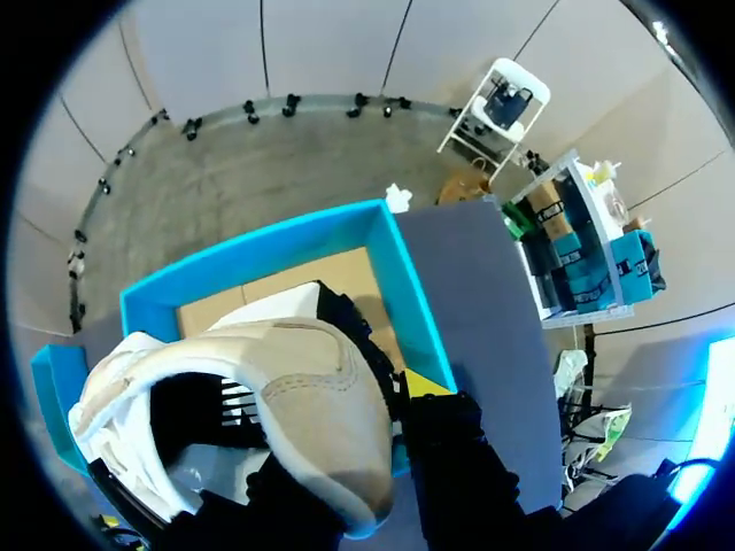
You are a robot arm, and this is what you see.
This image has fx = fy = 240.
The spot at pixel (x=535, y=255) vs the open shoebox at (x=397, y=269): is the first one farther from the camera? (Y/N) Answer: Y.
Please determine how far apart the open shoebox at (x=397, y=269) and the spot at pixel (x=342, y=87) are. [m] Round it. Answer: Just about 1.74 metres.
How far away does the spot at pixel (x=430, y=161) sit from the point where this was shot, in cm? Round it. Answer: The spot at pixel (x=430, y=161) sits about 147 centimetres away.
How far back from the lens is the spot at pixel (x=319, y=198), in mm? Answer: The camera is 1231 millimetres from the spot at pixel (x=319, y=198).
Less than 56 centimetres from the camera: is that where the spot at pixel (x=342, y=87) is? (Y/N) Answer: N.
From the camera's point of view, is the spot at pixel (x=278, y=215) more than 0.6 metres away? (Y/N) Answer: Y.
